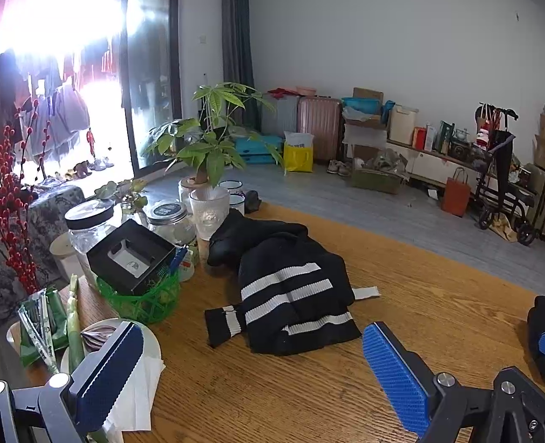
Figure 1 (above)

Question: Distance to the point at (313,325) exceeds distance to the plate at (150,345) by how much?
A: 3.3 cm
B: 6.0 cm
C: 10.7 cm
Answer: B: 6.0 cm

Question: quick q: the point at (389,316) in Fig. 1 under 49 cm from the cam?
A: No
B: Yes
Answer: B: Yes

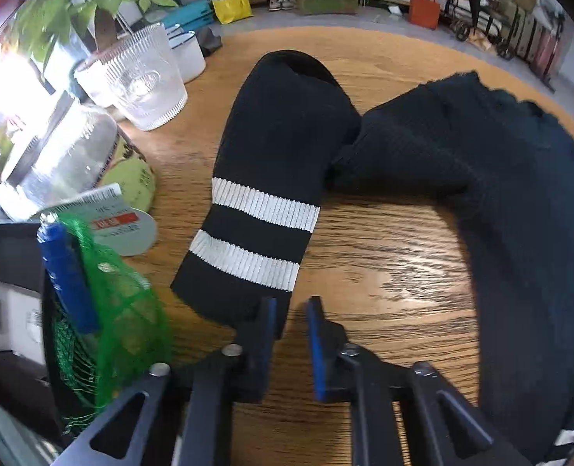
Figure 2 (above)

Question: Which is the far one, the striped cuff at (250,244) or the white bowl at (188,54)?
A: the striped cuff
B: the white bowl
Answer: B: the white bowl

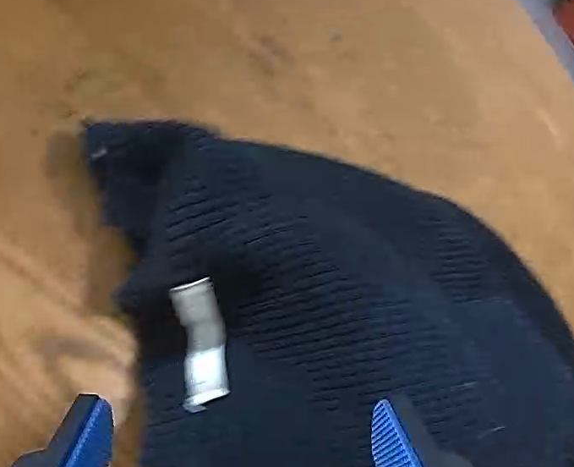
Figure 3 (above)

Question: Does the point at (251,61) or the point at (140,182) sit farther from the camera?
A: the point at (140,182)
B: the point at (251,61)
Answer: B: the point at (251,61)

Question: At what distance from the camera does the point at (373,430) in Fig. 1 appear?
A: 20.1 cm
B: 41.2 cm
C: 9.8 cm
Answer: A: 20.1 cm

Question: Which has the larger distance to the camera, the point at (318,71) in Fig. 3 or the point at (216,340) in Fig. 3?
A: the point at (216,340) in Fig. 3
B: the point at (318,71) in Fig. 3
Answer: B: the point at (318,71) in Fig. 3

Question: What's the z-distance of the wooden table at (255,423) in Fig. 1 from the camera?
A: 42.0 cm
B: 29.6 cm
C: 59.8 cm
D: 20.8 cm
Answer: D: 20.8 cm

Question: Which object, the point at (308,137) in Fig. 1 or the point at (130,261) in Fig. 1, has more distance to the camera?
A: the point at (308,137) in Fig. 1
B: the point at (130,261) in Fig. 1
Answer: A: the point at (308,137) in Fig. 1

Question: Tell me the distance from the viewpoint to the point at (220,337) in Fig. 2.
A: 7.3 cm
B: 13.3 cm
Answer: B: 13.3 cm

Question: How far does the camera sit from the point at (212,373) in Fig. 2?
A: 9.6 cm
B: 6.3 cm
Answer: B: 6.3 cm

